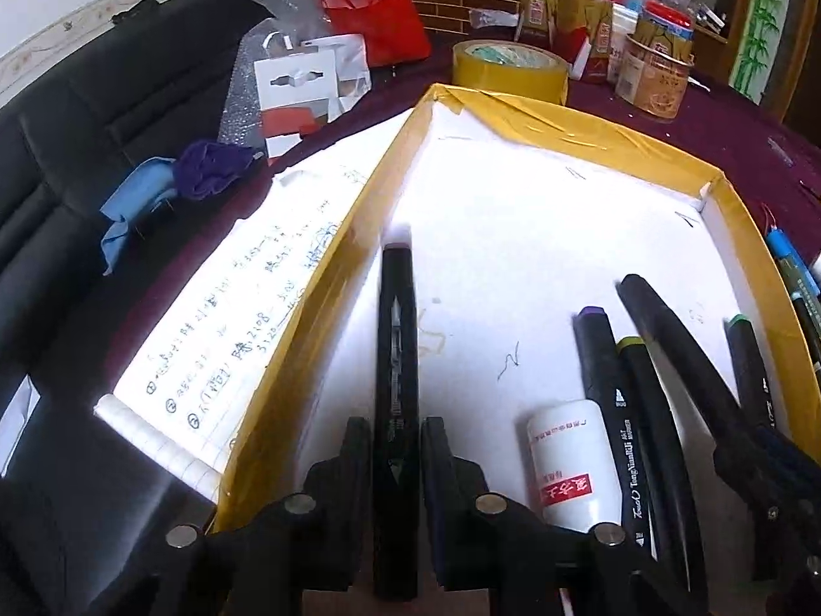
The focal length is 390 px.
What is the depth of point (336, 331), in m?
0.148
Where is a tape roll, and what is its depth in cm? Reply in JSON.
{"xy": [508, 70], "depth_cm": 25.7}
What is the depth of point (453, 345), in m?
0.156
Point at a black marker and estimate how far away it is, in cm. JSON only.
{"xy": [397, 324], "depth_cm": 14.4}
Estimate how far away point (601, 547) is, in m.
0.061
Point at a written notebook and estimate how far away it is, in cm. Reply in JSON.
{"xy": [235, 305], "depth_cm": 17.1}
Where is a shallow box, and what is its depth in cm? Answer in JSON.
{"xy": [540, 121], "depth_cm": 22.7}
